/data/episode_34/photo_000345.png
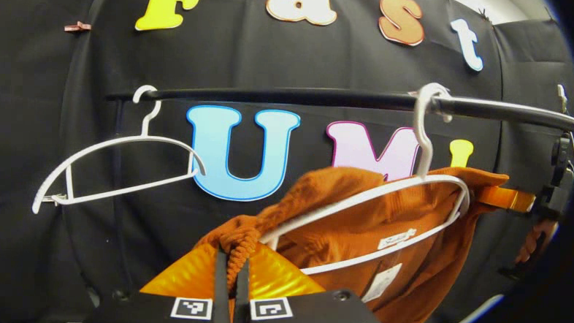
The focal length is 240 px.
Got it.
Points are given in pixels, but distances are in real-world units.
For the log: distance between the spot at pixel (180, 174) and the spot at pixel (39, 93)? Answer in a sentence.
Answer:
The distance from the spot at pixel (180, 174) to the spot at pixel (39, 93) is 60.1 centimeters.
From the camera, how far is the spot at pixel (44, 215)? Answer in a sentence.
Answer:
The depth at the spot at pixel (44, 215) is 46.6 centimeters.
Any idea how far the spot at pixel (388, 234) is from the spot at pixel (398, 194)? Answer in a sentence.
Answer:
The estimated distance from the spot at pixel (398, 194) to the spot at pixel (388, 234) is 4.9 centimeters.
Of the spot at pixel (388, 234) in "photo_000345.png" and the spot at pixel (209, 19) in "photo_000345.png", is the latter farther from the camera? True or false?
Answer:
true
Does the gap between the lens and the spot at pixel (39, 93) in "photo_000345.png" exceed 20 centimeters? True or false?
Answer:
true
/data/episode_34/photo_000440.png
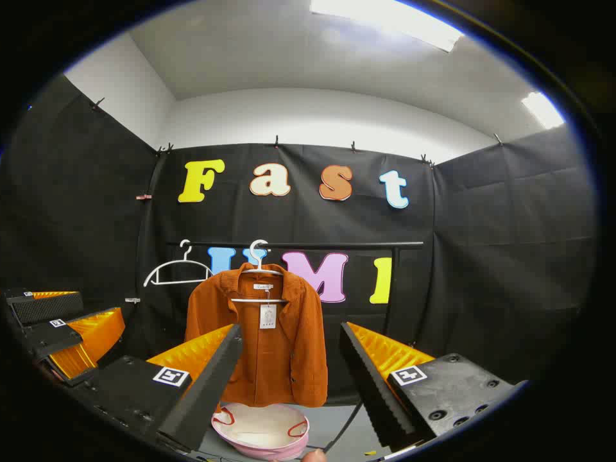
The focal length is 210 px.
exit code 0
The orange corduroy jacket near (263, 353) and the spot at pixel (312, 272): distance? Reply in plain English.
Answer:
Straight-line distance, the orange corduroy jacket near (263, 353) to the spot at pixel (312, 272): 55.9 centimeters.
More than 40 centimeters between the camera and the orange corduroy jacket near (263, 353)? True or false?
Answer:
true
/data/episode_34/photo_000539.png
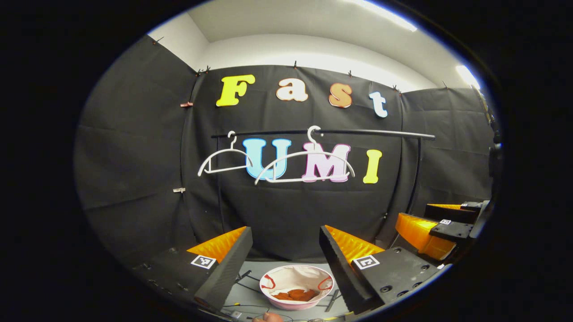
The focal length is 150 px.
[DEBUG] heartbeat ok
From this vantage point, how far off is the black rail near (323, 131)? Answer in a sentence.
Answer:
The camera sees the black rail near (323, 131) at a depth of 43.4 centimeters.
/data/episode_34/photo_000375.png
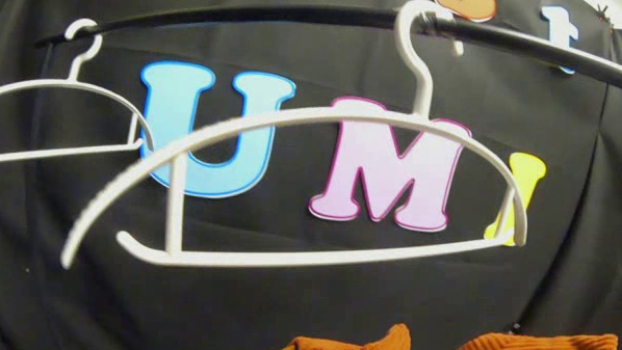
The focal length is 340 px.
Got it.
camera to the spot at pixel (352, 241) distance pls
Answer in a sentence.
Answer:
From the viewpoint of this photo, the spot at pixel (352, 241) is 75.6 centimeters away.
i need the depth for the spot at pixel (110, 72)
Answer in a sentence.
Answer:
From where the picture was taken, the spot at pixel (110, 72) is about 61.3 centimeters away.
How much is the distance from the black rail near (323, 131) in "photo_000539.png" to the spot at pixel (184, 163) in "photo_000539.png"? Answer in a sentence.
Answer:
Going straight from the black rail near (323, 131) in "photo_000539.png" to the spot at pixel (184, 163) in "photo_000539.png" covers 100.5 centimeters.
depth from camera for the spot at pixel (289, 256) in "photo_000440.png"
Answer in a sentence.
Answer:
The spot at pixel (289, 256) in "photo_000440.png" is at a depth of 104.3 centimeters.
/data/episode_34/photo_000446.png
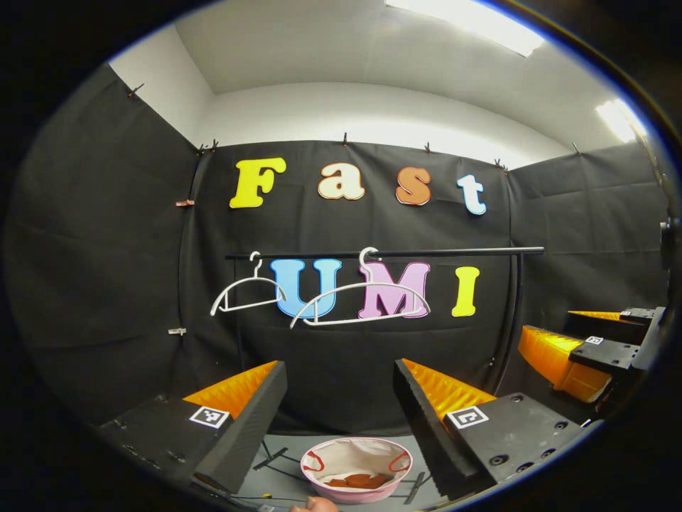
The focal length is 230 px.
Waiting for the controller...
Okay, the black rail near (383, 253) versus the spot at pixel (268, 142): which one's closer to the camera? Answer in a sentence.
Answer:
For the black rail near (383, 253) versus the spot at pixel (268, 142), closer to the camera is the black rail near (383, 253).
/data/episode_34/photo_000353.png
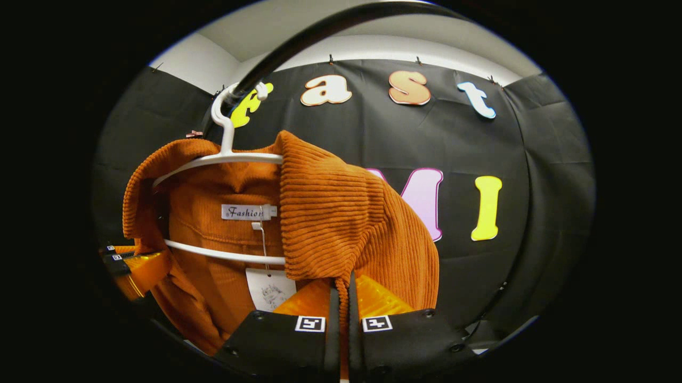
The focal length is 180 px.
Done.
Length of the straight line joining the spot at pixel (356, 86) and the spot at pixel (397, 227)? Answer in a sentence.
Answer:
A string stretched from the spot at pixel (356, 86) to the spot at pixel (397, 227) would measure 78.2 centimeters.
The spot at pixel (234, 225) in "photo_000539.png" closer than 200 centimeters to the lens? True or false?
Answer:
true
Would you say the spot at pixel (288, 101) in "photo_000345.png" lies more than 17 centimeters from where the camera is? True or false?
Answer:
true
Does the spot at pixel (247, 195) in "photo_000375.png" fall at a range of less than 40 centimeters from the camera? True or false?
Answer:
false
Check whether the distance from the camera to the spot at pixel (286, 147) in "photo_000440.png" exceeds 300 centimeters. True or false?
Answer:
false
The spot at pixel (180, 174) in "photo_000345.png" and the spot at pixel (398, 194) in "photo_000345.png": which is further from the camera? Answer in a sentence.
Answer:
From the camera's viewpoint, the farther of the spot at pixel (180, 174) in "photo_000345.png" and the spot at pixel (398, 194) in "photo_000345.png" is the spot at pixel (180, 174) in "photo_000345.png".
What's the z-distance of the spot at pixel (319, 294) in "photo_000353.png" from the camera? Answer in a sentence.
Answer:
The spot at pixel (319, 294) in "photo_000353.png" has a depth from the camera of 9.5 centimeters.
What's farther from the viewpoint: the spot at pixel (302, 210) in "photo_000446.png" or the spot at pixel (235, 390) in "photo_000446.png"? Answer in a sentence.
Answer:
Depth comparison of the spot at pixel (302, 210) in "photo_000446.png" and the spot at pixel (235, 390) in "photo_000446.png": the farther is the spot at pixel (302, 210) in "photo_000446.png".
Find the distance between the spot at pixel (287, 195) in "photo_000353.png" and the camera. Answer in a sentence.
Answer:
The image puts the spot at pixel (287, 195) in "photo_000353.png" at a depth of 9.9 centimeters.
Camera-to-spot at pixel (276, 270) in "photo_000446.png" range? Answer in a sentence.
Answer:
The spot at pixel (276, 270) in "photo_000446.png" has a depth from the camera of 103.6 centimeters.
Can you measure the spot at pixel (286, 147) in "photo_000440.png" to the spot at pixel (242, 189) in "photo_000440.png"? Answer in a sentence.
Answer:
Between the spot at pixel (286, 147) in "photo_000440.png" and the spot at pixel (242, 189) in "photo_000440.png", the distance is 42.3 centimeters.
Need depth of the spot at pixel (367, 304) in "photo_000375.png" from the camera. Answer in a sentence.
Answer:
The estimated depth of the spot at pixel (367, 304) in "photo_000375.png" from the camera is 78.4 centimeters.
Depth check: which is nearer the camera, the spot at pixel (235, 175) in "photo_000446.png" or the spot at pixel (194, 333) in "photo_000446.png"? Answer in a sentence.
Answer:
Comparing the spot at pixel (235, 175) in "photo_000446.png" and the spot at pixel (194, 333) in "photo_000446.png", the smaller distance from the camera belongs to the spot at pixel (194, 333) in "photo_000446.png".
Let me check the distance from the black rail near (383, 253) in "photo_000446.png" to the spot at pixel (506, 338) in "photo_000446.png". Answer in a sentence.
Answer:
The distance separating the black rail near (383, 253) in "photo_000446.png" and the spot at pixel (506, 338) in "photo_000446.png" is roughly 114.0 centimeters.
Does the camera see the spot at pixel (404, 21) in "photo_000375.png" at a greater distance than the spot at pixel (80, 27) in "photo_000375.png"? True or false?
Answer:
false
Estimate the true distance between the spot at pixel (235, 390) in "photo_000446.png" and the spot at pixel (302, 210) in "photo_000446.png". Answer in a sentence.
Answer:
The spot at pixel (302, 210) in "photo_000446.png" lies at a distance from the spot at pixel (235, 390) in "photo_000446.png" of about 105.6 centimeters.
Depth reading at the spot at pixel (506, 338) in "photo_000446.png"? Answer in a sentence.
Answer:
The range from the camera to the spot at pixel (506, 338) in "photo_000446.png" is 99.6 centimeters.
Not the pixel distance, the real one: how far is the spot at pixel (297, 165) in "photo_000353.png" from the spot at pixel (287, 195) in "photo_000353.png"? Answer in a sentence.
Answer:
The estimated distance from the spot at pixel (287, 195) in "photo_000353.png" to the spot at pixel (297, 165) in "photo_000353.png" is 2.3 centimeters.
